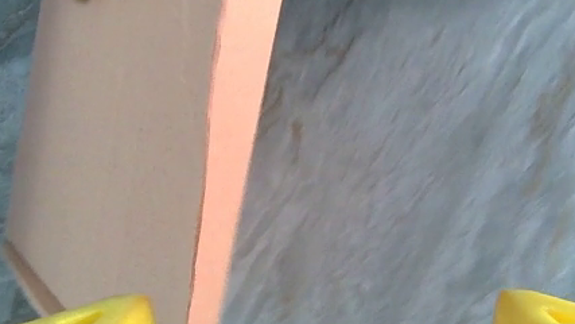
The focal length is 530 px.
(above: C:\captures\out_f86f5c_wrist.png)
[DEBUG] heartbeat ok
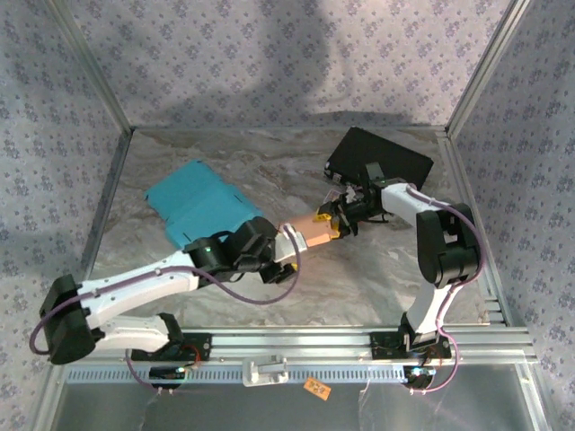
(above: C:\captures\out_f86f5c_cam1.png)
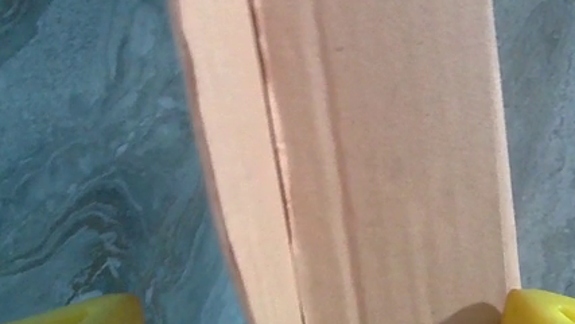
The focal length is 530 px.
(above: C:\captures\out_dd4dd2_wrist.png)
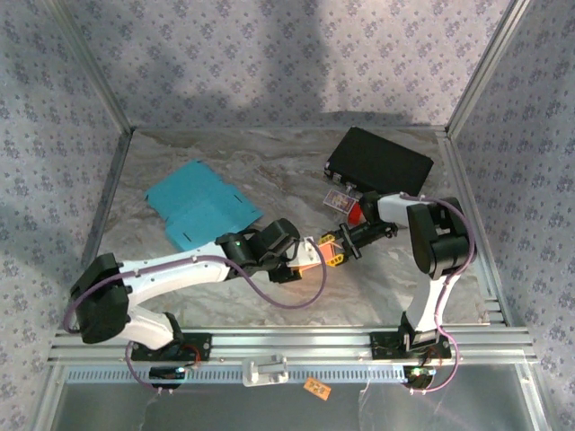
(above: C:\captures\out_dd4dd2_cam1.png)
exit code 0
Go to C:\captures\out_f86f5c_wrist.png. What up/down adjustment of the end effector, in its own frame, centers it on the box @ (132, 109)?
Up by 9mm.
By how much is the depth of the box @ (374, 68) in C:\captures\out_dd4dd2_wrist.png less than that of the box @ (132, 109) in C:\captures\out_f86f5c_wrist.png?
75mm.
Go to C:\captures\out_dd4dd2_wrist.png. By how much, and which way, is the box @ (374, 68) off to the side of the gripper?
Right by 8mm.
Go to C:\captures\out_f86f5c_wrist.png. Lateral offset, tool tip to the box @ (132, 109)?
Left by 55mm.
